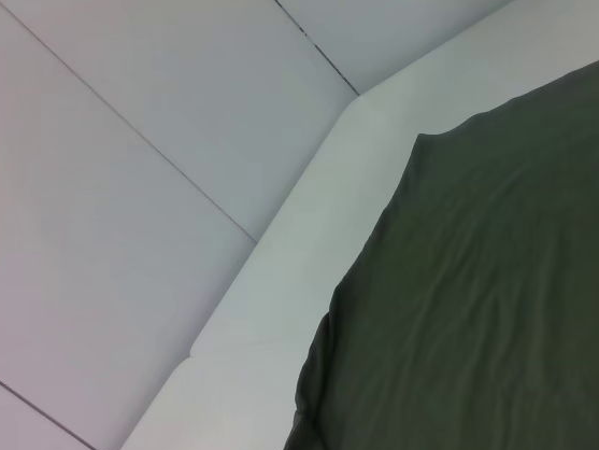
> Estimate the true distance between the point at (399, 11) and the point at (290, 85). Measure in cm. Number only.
22.8
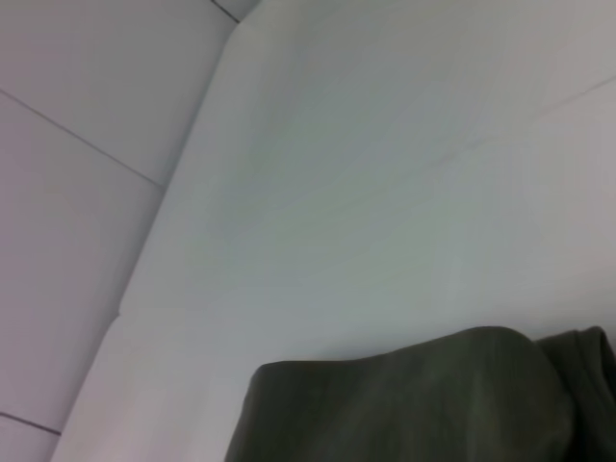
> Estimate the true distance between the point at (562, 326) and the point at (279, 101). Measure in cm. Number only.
52.3
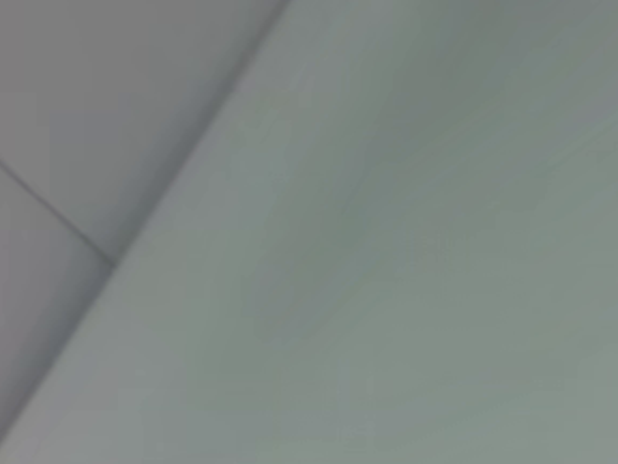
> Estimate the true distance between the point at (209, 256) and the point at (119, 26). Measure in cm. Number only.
27.1
